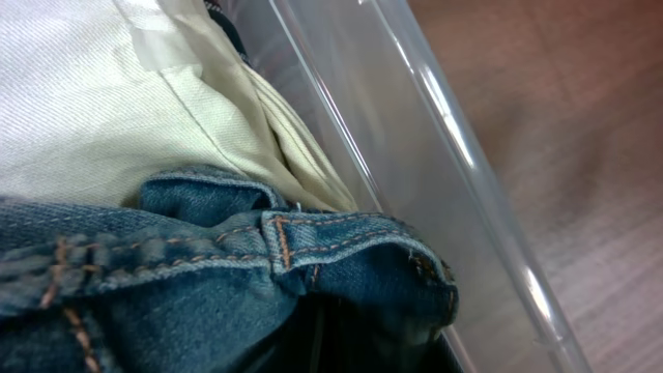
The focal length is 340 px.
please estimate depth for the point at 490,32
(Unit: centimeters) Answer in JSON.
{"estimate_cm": 22.7}
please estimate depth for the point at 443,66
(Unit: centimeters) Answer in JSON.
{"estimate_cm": 21.9}
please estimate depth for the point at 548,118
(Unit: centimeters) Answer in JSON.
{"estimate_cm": 23.0}
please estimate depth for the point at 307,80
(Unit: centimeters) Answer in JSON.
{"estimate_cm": 21.5}
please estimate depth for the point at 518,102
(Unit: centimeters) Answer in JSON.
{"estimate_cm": 22.7}
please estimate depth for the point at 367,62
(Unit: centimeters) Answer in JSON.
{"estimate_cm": 21.7}
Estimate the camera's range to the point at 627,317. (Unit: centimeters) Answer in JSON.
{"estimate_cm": 23.1}
